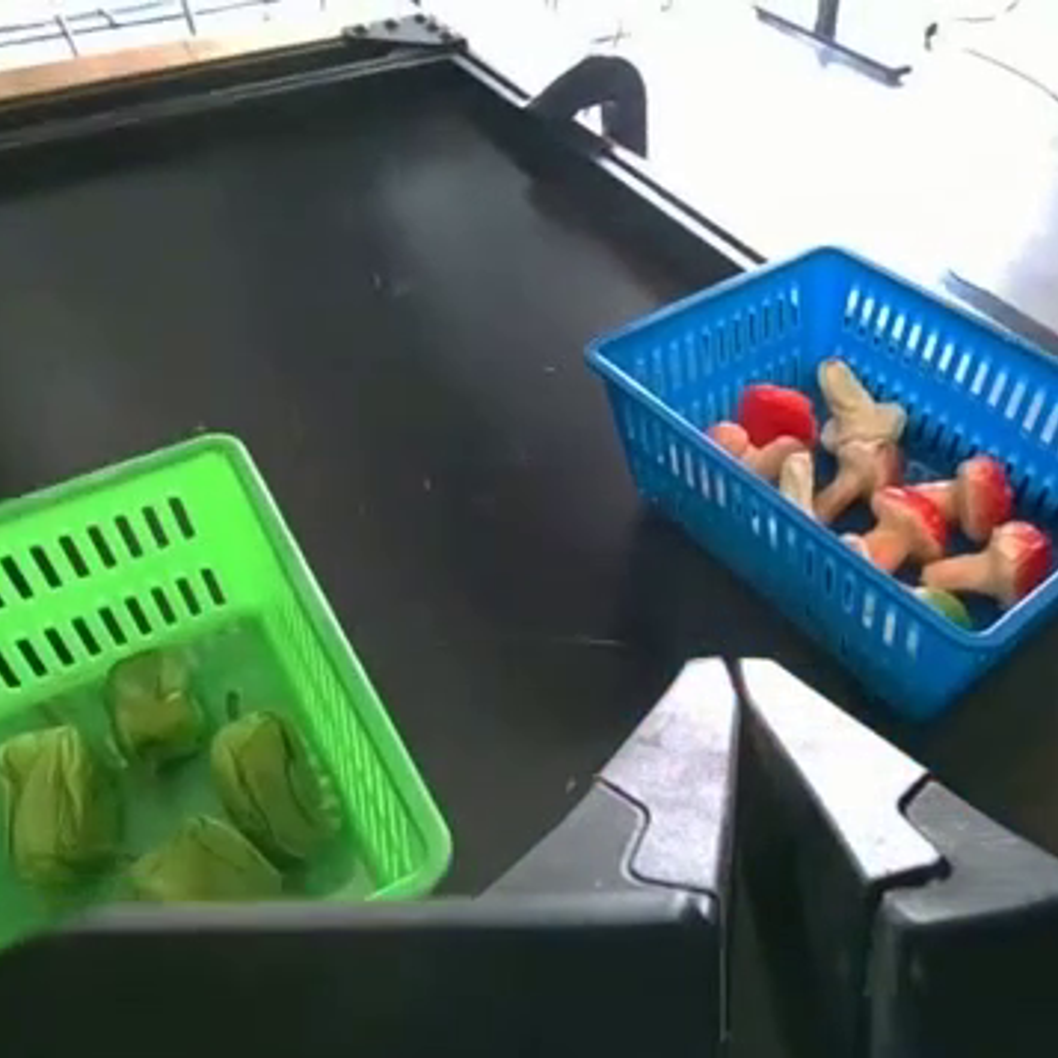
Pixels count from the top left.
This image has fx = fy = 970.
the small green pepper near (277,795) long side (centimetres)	4
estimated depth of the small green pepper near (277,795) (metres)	0.23
